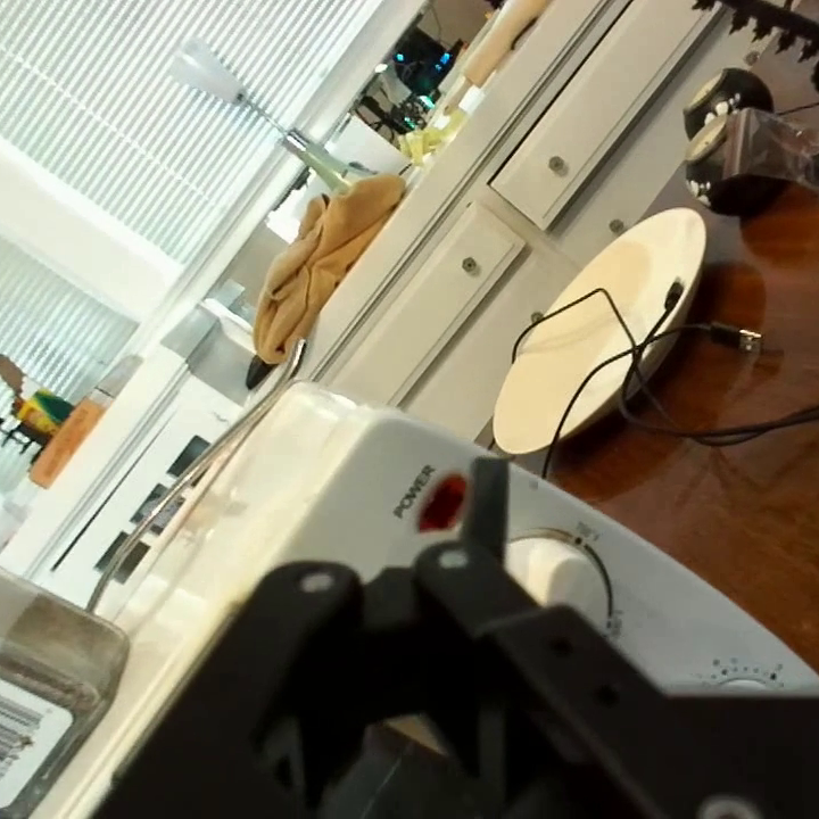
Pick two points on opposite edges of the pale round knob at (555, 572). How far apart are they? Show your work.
Real size ≈ 2.6 cm
Edge pixels: (521, 538), (605, 622)
Size in pixels = √((605 − 521)² + (622 − 538)²) = 119 px
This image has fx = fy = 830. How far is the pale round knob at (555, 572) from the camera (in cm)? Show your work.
Distance from the camera = focal length × real size / size in pixels = 830 × 2.6 / 119 = 18.1 cm
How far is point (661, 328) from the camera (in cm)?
51.7
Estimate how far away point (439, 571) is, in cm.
11.8
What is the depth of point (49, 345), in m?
1.956
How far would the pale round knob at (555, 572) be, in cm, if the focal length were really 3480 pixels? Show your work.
Distance from the camera = focal length × real size / size in pixels = 3480 × 2.6 / 119 = 76.0 cm
